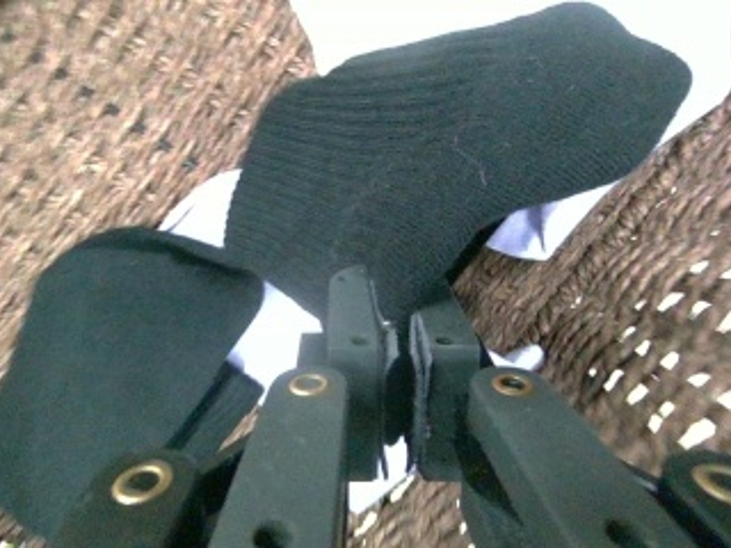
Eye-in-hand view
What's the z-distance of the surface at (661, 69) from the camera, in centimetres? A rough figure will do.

10

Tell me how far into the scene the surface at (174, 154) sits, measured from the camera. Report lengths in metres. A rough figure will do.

0.19

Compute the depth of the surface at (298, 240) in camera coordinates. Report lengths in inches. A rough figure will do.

6

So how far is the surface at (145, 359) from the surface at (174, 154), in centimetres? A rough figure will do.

8

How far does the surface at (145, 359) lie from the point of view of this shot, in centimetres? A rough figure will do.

17

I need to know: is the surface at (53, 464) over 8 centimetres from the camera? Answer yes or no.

Yes.

